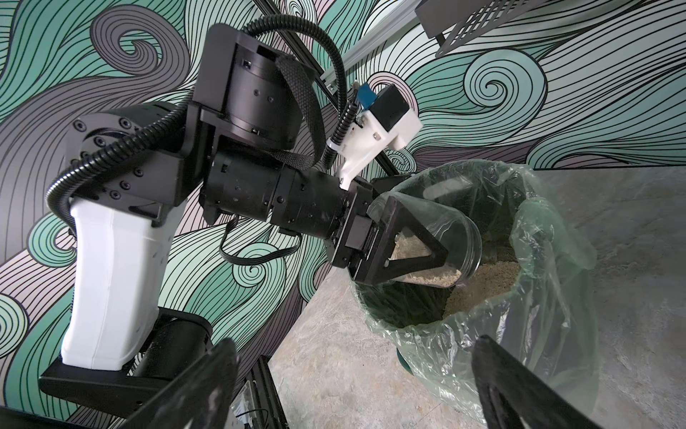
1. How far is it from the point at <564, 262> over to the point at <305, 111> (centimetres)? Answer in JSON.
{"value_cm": 21.8}
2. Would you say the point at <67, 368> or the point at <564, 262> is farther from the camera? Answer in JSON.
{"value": "point at <67, 368>"}
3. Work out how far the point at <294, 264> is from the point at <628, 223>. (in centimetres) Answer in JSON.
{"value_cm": 74.0}
